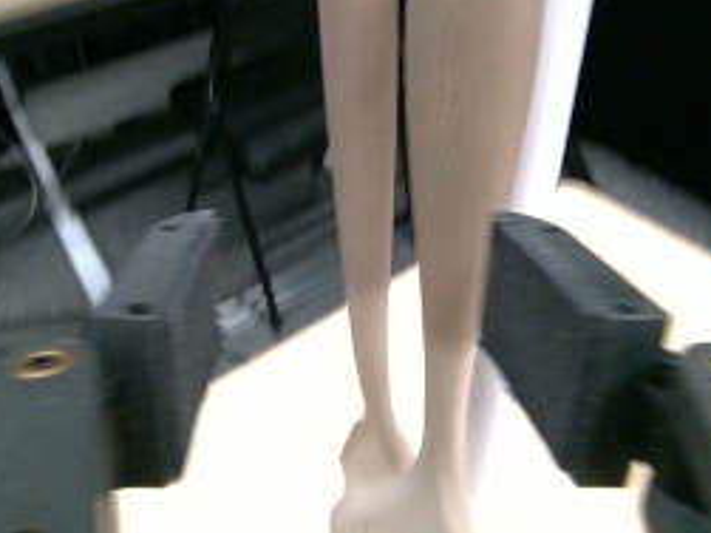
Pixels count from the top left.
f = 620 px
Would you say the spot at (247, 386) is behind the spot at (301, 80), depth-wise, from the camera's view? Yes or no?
no
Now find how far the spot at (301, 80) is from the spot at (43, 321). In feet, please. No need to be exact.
about 3 ft
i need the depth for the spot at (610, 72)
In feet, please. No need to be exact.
about 5 ft
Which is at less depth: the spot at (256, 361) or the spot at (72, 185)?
the spot at (256, 361)
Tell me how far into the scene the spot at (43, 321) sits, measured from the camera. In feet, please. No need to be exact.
about 5 ft
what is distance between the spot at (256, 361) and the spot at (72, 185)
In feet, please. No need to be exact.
about 5 ft
